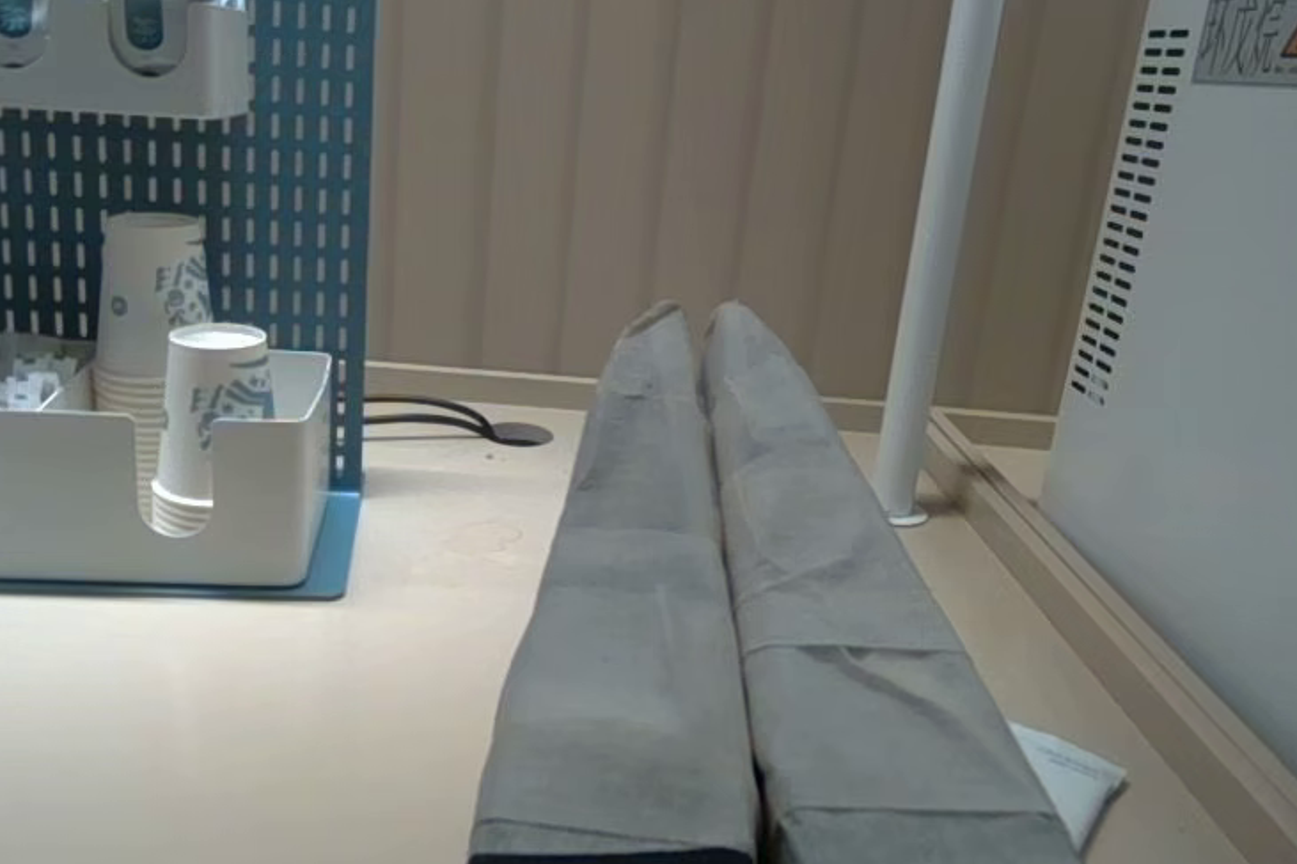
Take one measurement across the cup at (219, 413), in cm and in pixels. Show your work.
Real size ≈ 5.4 cm
Edges: (166, 408), (270, 418)
Size in pixels = sqrt((270 - 166)^2 + (418 - 408)^2) = 104 px
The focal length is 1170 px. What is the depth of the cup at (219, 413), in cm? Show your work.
Distance = focal length * real size / size in pixels = 1170 * 5.4 / 104 = 60.8 cm
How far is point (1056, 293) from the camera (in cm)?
102.3
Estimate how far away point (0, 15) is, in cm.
58.6
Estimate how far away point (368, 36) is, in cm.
70.6
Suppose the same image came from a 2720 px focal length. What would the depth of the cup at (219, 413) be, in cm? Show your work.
Distance = focal length * real size / size in pixels = 2720 * 5.4 / 104 = 141.2 cm
